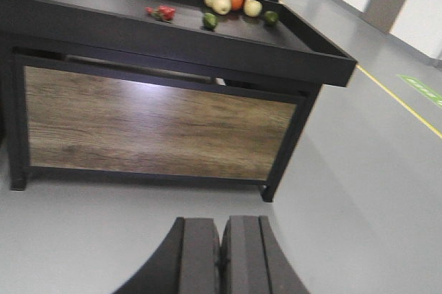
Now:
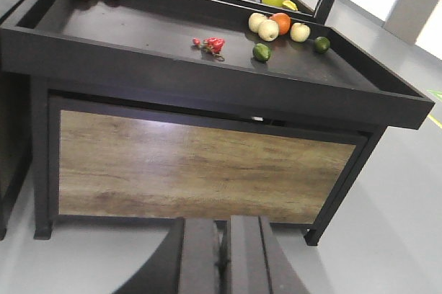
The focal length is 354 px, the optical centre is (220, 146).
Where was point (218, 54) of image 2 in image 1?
[169, 21]
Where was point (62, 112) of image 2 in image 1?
[26, 67]
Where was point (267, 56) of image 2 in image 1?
[214, 23]
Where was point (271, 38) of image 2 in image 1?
[224, 11]
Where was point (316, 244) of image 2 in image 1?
[271, 200]
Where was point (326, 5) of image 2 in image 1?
out of view
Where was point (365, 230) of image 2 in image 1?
[319, 190]
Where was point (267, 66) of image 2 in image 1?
[215, 33]
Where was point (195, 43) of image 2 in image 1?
[148, 11]
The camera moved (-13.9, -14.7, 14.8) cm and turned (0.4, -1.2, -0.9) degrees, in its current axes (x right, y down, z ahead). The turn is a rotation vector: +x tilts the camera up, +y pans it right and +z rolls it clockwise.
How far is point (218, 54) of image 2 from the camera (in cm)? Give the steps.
Match in image 1: (169, 21)
Lens distortion: small
Without the rotation = (169, 21) rotated by (-0.4, 1.2, 0.9) degrees = (179, 23)
Shift in x = 179 - 218 = -39 px
Pixels from centre = 179 - 220 = -41 px
Depth = (focal length * move right - pixels from centre * move ahead) / shift = (354 * (-13.9) - (-41) * 14.8) / (-39) = (-4920.6 - (-606.8)) / (-39) = -4313.8 / (-39) = 110.6 cm
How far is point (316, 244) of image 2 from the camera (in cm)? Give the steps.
Match in image 1: (271, 200)
Lens distortion: small
Without the rotation = (271, 200) rotated by (-0.4, 1.2, 0.9) degrees = (278, 204)
Shift in y = 204 - 244 = -40 px
Pixels from centre = 204 - 146 = 58 px
Depth = (focal length * move down - pixels from centre * move ahead) / shift = (354 * (-14.7) - 58 * 14.8) / (-40) = (-5203.8 - 858.4) / (-40) = -6062.2 / (-40) = 151.6 cm
